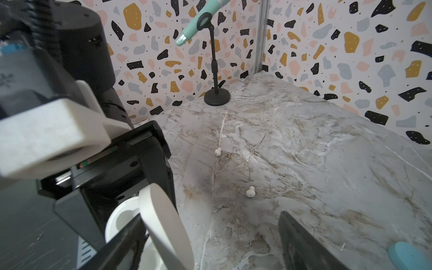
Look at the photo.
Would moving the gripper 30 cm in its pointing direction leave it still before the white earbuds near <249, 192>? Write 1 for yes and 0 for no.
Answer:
0
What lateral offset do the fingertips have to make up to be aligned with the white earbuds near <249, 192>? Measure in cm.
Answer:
Roughly 8.6 cm right.
